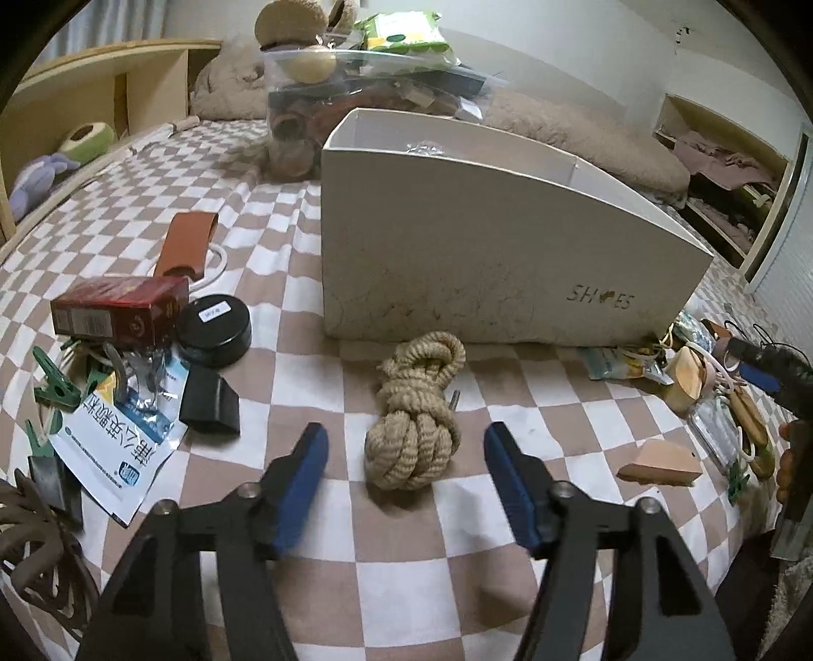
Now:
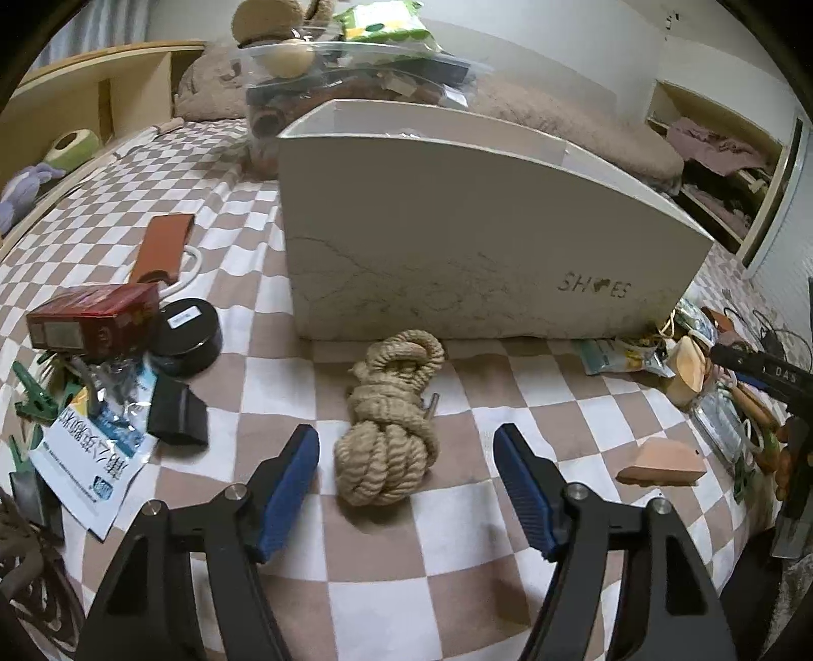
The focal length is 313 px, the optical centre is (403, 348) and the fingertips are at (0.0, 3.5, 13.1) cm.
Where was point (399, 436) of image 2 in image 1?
[429, 424]
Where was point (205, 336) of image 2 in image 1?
[236, 331]
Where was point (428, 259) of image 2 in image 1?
[451, 268]
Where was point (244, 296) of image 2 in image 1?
[270, 295]
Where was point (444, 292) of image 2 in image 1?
[463, 298]
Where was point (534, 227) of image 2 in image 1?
[546, 241]
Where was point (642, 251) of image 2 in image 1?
[644, 266]
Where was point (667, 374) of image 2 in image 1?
[666, 382]
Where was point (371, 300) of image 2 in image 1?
[398, 303]
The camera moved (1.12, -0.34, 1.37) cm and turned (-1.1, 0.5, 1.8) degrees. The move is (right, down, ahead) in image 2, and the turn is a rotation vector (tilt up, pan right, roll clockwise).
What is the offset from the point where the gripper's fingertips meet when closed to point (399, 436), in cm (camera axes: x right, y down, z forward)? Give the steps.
Same point in image 1: (429, 424)
Lens distortion: small
Without the rotation = (429, 424) rotated by (1.1, -0.5, -1.8) degrees = (428, 417)
Parallax in x = 428 − 399 = 29 px
Pixels from centre = 428 − 403 = 25 px
Depth = (focal length × move right − pixels from centre × move ahead) / parallax = (313 × 1.12 − 25 × 1.37) / 29 = (350.56 − 34.25) / 29 = 316.31 / 29 = 10.9 cm
Right of the camera = (x − centre x) × depth / focal length = (399 − 403) × 10.9 / 313 = -0.1 cm
Down from the camera = (y − centre y) × depth / focal length = (436 − 348) × 10.9 / 313 = 3.1 cm
Offset = (right, down, depth) − fingertips = (-0.1, 3.1, 10.9) − (0.0, 3.5, 13.1) = (-0.1, -0.4, -2.2) cm
Is that point where the fingertips would close? yes
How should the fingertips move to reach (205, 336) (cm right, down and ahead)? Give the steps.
Same point in image 1: (236, 331)
Lens distortion: too large to triangulate
Estimated depth ≈ 14.6 cm
Right of the camera ≈ -10.9 cm
Down from the camera ≈ -0.6 cm
Offset = (right, down, depth) − fingertips = (-10.9, -0.6, 14.6) − (0.0, 3.5, 13.1) = (-10.9, -4.1, 1.5) cm
Is that point where the fingertips would close? no
